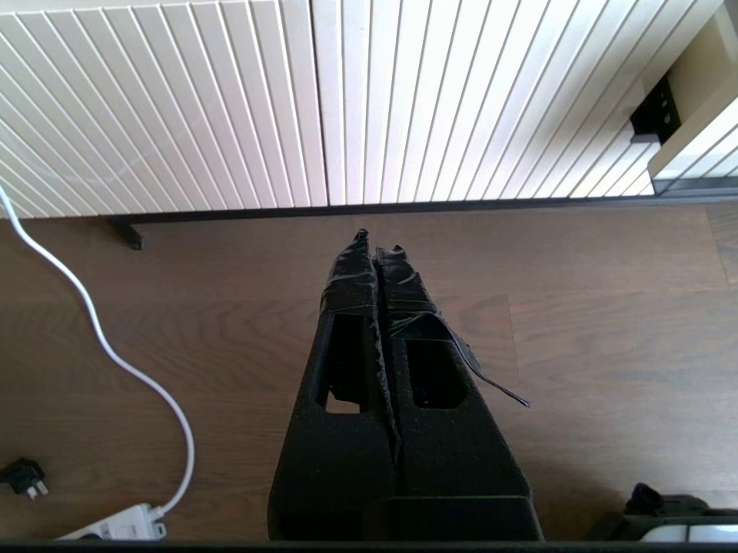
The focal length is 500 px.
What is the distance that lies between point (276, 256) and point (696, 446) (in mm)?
592

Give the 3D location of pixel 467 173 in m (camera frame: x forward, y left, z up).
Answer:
(0.590, -0.111, 0.119)

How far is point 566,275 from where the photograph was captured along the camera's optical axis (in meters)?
0.723

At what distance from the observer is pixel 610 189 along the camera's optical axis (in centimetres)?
63.3

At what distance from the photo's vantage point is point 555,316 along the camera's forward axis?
0.698 m

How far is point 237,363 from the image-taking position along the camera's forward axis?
683 millimetres

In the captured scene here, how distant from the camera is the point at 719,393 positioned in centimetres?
66.1

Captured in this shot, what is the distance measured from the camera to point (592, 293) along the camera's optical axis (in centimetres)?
71.3

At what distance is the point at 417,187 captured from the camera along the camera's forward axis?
61.7 cm

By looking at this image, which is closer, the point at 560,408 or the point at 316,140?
the point at 316,140

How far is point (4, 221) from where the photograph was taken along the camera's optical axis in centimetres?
75.0

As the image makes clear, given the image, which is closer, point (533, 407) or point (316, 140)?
point (316, 140)

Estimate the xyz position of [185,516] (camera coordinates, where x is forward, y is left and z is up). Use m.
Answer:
(0.603, 0.231, -0.303)

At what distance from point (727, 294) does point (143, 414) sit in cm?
81.1

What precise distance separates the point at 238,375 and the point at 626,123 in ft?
1.785

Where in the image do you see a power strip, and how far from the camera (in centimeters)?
(114, 526), 57.5 centimeters

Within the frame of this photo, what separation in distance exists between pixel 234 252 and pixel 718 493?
0.688 metres
